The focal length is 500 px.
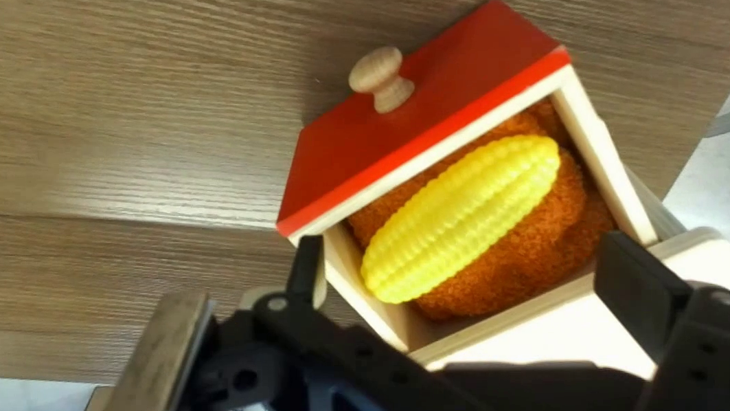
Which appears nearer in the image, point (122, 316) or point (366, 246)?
point (366, 246)

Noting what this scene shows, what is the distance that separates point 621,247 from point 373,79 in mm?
111

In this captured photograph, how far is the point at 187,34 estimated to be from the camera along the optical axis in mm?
237

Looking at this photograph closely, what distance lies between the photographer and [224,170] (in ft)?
0.921

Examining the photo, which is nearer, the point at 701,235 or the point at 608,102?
the point at 701,235

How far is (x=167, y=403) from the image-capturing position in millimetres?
85

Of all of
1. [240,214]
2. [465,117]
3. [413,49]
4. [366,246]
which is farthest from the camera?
[240,214]

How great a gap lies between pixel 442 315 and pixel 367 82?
0.376 feet

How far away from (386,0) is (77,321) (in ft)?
0.947

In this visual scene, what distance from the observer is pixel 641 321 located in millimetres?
134

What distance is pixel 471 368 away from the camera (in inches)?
3.77

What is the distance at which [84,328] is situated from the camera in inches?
13.73

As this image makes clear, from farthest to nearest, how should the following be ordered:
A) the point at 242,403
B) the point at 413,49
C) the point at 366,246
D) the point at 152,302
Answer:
the point at 152,302, the point at 413,49, the point at 366,246, the point at 242,403

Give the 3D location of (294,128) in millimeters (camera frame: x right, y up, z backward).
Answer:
(-37, 41, -267)

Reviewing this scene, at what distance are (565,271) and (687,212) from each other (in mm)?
1332

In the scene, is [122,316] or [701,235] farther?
[122,316]

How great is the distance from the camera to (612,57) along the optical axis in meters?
0.250

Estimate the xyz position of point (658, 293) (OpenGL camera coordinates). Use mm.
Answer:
(74, -22, -127)

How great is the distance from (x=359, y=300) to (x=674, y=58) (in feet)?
0.659

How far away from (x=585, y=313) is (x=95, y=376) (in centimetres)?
34.7

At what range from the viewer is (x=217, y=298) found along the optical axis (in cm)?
33.7

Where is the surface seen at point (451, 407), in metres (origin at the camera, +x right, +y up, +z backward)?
(0.013, -0.030, -0.074)

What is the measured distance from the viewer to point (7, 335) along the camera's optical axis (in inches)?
13.76
